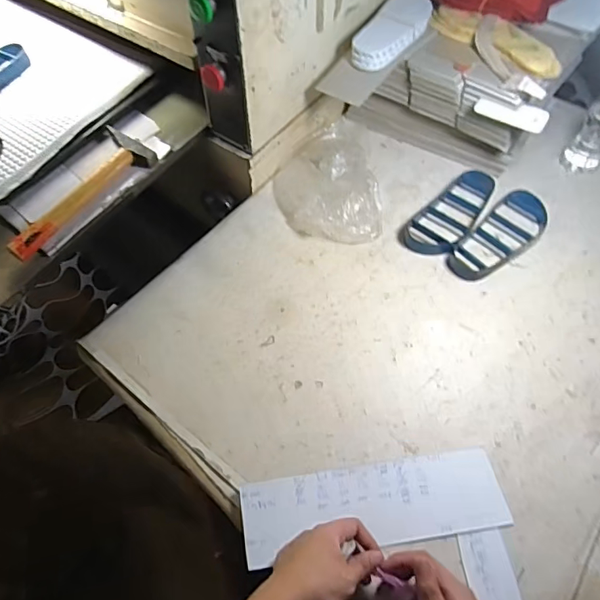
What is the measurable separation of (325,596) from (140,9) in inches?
34.00

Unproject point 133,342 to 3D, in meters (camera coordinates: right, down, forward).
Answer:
(-0.261, 0.063, 0.714)

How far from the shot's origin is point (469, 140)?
864mm

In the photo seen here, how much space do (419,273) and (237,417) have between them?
37.7 centimetres

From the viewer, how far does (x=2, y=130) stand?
0.76m

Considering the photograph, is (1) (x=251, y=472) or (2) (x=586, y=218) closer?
(1) (x=251, y=472)

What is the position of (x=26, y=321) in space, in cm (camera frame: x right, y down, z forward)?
(-91.9, 7.0, 150.0)

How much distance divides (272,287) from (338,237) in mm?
149

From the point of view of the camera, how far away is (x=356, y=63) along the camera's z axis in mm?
788

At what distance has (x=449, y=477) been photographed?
0.64 meters

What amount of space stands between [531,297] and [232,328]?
46.9 centimetres

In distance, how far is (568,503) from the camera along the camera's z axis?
0.63 metres

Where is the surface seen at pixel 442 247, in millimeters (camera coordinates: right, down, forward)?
(231, -91, 798)

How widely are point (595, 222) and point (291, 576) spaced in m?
0.74

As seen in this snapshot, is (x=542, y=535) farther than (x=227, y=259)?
No

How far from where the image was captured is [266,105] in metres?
0.74

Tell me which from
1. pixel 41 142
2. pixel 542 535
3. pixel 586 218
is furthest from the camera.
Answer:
pixel 586 218

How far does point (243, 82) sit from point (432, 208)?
403 millimetres

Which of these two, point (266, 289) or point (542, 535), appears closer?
point (542, 535)

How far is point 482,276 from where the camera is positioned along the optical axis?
78.5 centimetres

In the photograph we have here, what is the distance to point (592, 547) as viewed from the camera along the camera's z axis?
60.6cm

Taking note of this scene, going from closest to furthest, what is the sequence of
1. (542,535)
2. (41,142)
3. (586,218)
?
(542,535), (41,142), (586,218)

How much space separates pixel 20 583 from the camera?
4.108 ft
